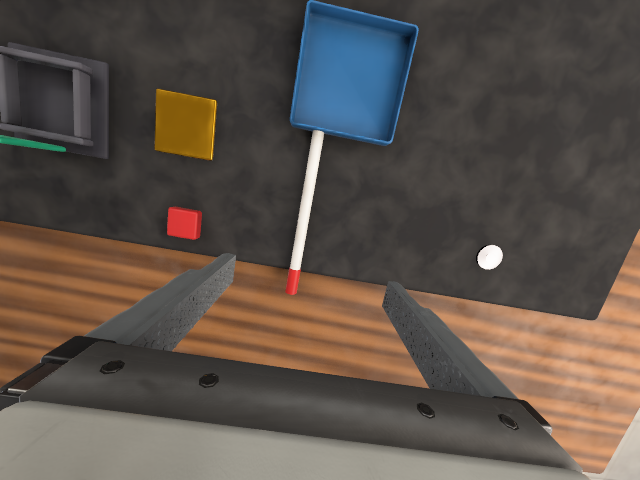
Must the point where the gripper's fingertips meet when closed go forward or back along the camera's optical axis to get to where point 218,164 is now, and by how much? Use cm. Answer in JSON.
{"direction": "forward", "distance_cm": 14.1}

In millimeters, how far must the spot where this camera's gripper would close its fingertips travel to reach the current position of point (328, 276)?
204

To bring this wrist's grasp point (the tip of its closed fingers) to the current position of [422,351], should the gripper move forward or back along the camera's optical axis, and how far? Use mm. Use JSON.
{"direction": "back", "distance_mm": 70}

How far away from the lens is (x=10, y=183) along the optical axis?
345mm

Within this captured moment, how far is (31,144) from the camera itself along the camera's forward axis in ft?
0.833

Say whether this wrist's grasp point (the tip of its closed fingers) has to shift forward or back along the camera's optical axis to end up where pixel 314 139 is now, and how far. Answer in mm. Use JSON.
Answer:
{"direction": "forward", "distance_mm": 123}

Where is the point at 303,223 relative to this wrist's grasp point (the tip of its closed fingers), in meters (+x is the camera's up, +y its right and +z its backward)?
(0.059, -0.016, -0.146)

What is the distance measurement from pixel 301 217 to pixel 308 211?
0.013 metres

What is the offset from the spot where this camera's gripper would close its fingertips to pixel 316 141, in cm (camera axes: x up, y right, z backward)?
(16.9, 0.3, -12.3)

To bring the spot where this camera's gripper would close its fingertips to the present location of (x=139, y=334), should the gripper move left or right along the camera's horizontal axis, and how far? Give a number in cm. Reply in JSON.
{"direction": "left", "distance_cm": 5.9}

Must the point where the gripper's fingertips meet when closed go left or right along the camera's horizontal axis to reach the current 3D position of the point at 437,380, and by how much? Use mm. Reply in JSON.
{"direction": "right", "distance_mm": 65}

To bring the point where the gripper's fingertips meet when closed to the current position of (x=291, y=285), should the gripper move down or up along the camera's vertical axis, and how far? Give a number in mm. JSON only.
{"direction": "down", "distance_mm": 35}

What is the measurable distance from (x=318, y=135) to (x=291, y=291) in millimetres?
229

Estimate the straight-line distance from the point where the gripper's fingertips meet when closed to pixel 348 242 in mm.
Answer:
181

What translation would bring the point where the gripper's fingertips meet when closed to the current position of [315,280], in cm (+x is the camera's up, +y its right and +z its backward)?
(-3.3, 0.0, -20.2)

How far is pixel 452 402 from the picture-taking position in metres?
0.071

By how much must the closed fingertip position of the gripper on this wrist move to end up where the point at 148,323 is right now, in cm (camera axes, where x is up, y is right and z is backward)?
(0.2, -6.1, 10.9)

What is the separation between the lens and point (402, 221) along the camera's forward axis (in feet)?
1.215

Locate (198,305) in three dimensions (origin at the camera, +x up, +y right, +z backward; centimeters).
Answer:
(-3.7, -6.9, -13.7)
